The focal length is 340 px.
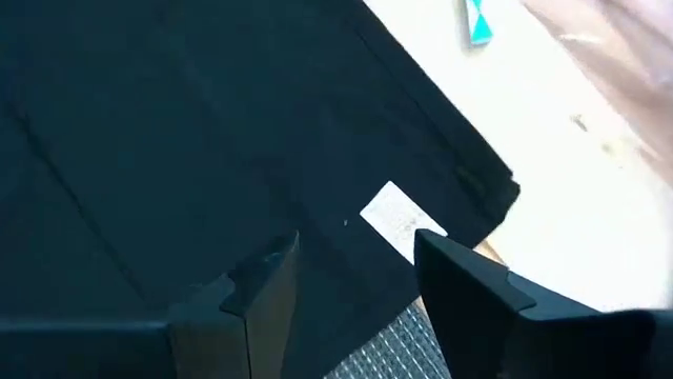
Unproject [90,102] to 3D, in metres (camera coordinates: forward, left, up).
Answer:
(0.241, 0.173, 0.062)

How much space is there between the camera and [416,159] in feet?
0.617

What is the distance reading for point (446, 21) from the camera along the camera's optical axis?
0.185m

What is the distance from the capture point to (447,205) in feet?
0.606

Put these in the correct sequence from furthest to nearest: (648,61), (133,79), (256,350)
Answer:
1. (133,79)
2. (648,61)
3. (256,350)

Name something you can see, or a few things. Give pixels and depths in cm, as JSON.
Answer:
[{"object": "small white label", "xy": [399, 217], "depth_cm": 19.1}]

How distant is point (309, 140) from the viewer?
0.202m

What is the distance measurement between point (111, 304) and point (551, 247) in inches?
10.90

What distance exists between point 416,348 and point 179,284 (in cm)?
15.3

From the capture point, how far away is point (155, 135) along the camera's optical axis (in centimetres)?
22.8

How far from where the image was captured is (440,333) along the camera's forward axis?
0.089 metres

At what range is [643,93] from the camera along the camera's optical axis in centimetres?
16.4

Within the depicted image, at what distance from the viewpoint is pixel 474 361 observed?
0.073 metres

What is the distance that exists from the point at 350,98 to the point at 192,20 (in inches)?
4.69

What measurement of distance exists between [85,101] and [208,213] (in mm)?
127

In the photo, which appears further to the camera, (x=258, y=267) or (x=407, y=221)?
(x=407, y=221)

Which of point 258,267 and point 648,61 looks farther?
point 648,61

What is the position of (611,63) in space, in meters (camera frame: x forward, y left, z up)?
(0.167, -0.136, 0.062)
